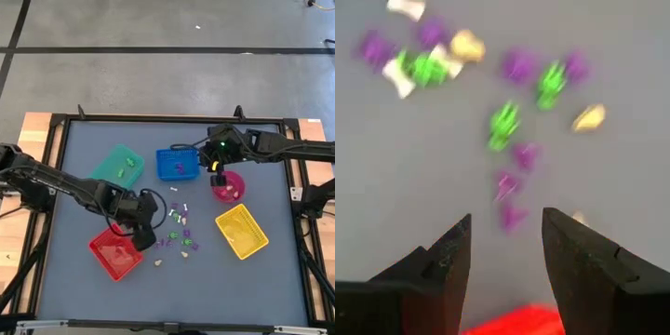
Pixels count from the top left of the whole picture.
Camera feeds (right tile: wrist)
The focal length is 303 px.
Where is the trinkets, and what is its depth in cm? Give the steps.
Position in the image: (503, 125)
Edge pixels: (490, 148), (514, 104)
Size in pixels = √((514 − 490)² + (148 − 104)²) = 50 px
Real size ≈ 3.8 cm
Distance from the camera = focal length × real size ÷ size in pixels = 303 × 3.8 ÷ 50 = 23.0 cm
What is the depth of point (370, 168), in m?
0.204
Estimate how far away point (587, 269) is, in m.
0.070
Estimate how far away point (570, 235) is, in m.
0.081
